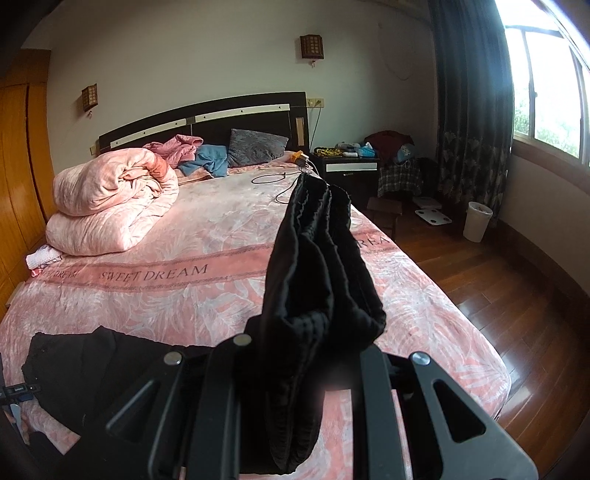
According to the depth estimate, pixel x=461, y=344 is 0.33 m from the camera.
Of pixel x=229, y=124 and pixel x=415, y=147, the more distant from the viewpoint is pixel x=415, y=147.
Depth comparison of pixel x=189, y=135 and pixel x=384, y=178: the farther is pixel x=384, y=178.
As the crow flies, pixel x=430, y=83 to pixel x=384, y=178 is 1.43 m.
